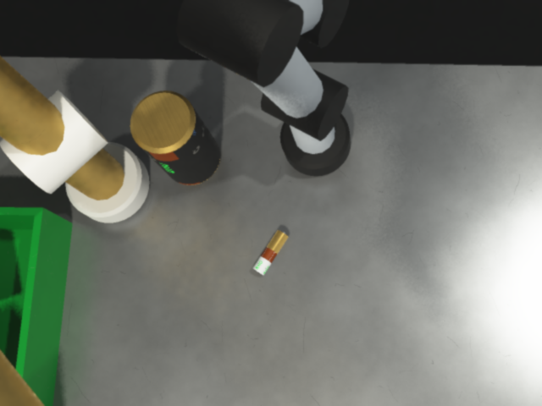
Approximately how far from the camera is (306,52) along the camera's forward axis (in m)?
1.619

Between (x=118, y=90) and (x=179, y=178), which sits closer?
(x=179, y=178)

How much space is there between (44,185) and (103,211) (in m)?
0.129

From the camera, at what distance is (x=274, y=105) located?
67.7 centimetres

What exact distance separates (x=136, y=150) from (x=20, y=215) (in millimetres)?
151

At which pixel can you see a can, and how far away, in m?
[175, 137], 0.714 m

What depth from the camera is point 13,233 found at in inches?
33.23

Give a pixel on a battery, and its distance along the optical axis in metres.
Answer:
(270, 252), 0.782 metres

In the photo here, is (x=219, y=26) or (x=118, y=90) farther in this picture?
(x=118, y=90)

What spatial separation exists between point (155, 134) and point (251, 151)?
0.144 m

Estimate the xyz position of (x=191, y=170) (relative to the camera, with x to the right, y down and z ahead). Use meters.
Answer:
(-0.084, -0.035, 0.780)

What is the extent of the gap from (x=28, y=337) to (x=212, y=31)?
419mm

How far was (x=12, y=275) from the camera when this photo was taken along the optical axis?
2.729 ft

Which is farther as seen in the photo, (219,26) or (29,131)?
(29,131)

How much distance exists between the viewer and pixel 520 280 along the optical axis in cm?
75.0

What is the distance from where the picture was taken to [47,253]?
779mm

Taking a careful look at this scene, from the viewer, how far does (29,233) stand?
33.13 inches

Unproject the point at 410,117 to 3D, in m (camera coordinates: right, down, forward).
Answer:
(0.155, -0.096, 0.812)

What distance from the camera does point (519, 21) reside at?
1.407 metres
